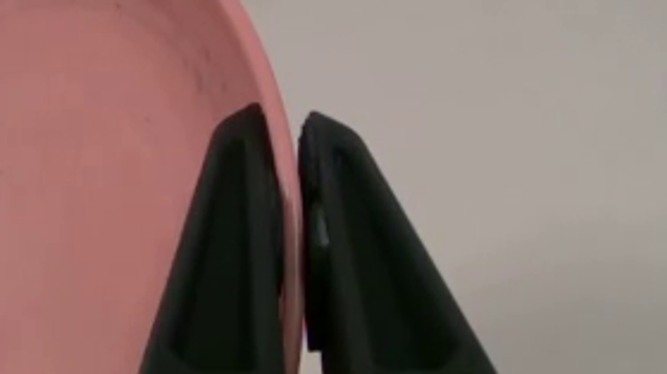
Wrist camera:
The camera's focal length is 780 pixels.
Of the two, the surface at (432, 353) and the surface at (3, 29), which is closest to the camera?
the surface at (432, 353)
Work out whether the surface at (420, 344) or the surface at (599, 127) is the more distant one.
the surface at (599, 127)
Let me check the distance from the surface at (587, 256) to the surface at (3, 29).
28.1 cm
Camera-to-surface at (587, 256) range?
36.3 cm
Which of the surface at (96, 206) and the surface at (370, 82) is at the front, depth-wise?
the surface at (96, 206)
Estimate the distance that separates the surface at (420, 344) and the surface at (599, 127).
36.0 cm
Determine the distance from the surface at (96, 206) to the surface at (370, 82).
35.8 cm
